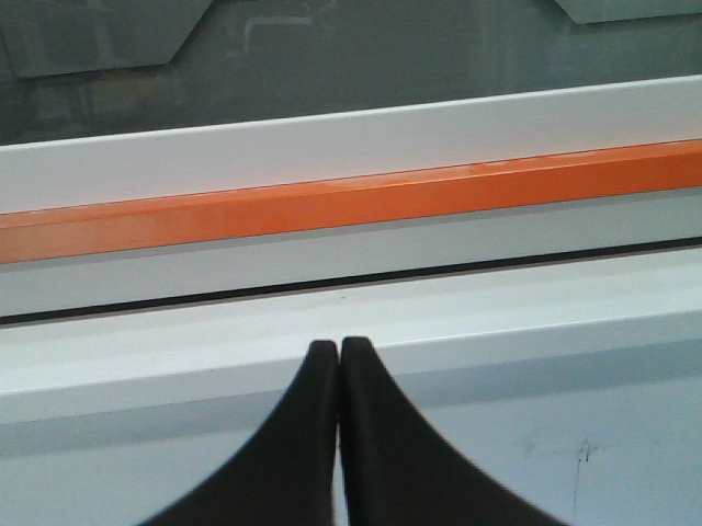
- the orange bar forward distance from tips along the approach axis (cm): 17.3
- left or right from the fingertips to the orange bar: left
